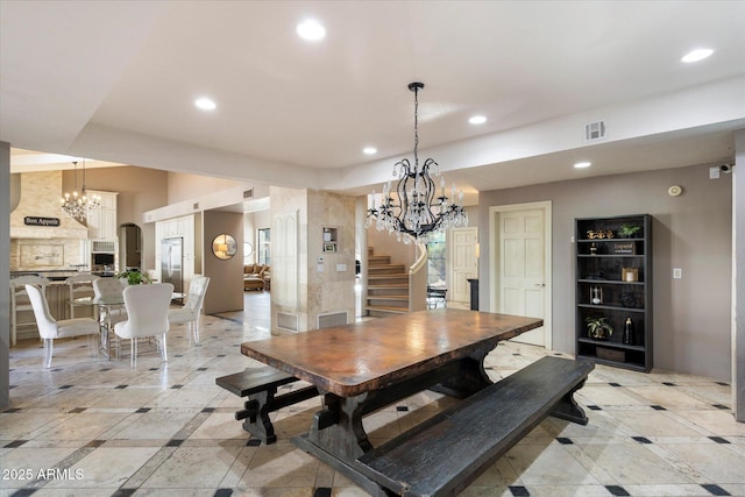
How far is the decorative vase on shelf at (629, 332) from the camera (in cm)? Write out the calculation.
Edge pixels: (628, 317), (628, 345)
Real size: about 33.7 cm
Size in the image = 345 - 317 = 28 px
Focal length: about 370 px
Distance = focal length * real size / size in the image = 370 * 33.7 / 28 = 445.3 cm
